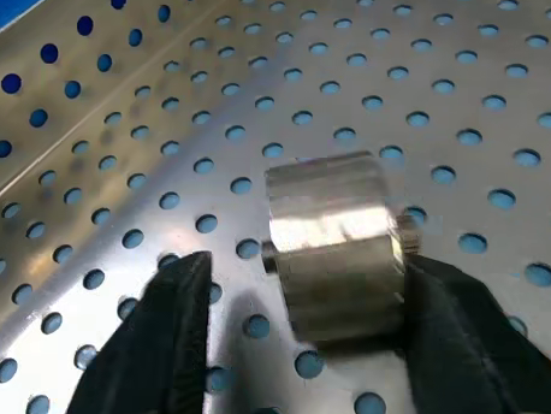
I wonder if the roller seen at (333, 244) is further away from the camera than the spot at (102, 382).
Yes.

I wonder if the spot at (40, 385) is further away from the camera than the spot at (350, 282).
Yes.

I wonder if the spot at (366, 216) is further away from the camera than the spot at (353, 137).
No.

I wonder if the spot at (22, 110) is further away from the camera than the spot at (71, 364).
Yes.

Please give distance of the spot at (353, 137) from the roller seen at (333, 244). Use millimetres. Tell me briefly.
Close to 58 millimetres.

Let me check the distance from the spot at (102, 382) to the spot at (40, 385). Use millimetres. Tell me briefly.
About 60 millimetres.

